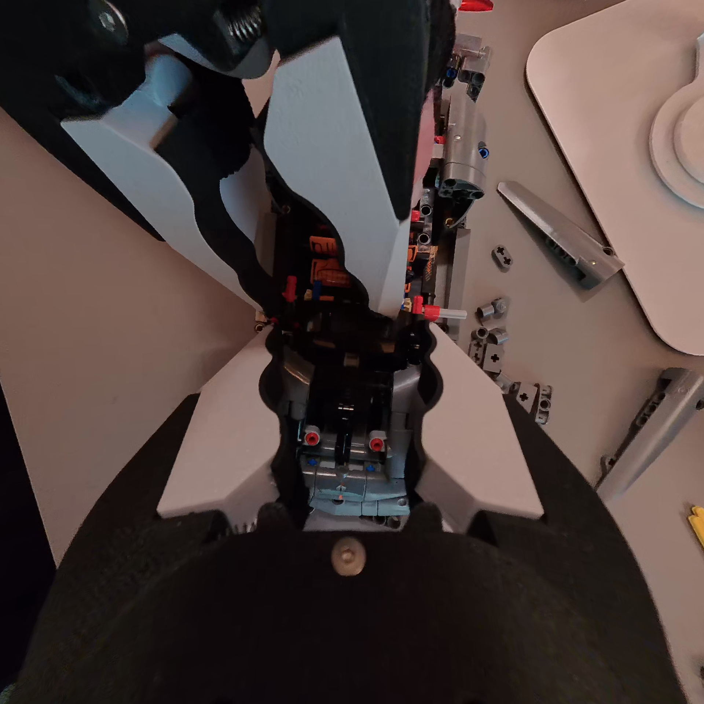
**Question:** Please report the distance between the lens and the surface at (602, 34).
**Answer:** 192 mm.

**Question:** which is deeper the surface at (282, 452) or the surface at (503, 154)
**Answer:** The surface at (503, 154).

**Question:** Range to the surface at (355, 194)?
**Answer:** 75 mm.

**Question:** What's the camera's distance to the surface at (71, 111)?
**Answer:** 72 mm.

